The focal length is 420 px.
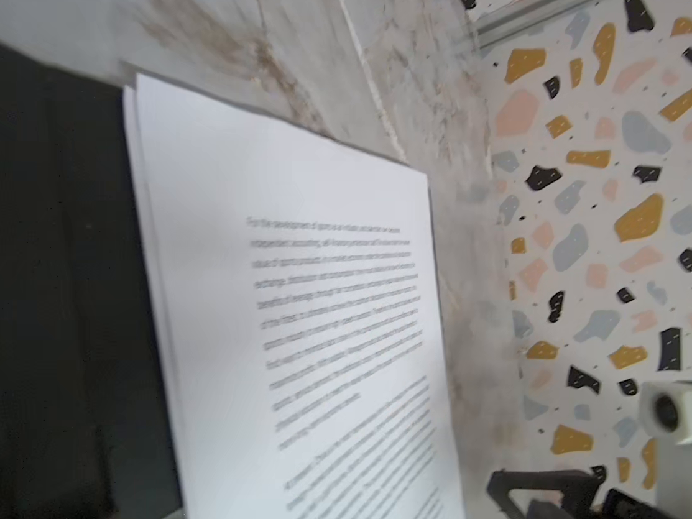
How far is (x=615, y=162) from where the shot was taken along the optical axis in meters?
0.565

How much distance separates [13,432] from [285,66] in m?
0.154

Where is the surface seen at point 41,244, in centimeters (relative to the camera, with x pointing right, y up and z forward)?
(-6.4, 0.3, 8.5)

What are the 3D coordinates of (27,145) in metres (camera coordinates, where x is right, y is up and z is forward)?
(-0.067, 0.022, 0.086)

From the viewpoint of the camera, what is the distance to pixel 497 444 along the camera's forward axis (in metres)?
0.399

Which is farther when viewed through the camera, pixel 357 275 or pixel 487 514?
pixel 487 514

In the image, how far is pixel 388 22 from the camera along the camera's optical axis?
0.294 m

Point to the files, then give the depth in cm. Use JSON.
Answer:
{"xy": [320, 322], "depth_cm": 16.9}

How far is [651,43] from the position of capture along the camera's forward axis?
0.546 meters

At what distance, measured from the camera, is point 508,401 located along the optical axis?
47.4 cm

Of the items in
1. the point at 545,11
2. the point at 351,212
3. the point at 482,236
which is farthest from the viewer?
the point at 545,11

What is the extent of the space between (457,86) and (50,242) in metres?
0.429

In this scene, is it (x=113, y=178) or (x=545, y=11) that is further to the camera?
(x=545, y=11)

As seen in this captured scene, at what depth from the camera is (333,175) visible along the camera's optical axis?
19.7cm

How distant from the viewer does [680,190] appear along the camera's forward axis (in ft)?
1.759

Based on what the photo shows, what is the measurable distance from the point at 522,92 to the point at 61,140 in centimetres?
63.2

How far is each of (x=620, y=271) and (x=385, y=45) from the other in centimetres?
45.8

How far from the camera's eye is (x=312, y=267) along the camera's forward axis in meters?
0.170
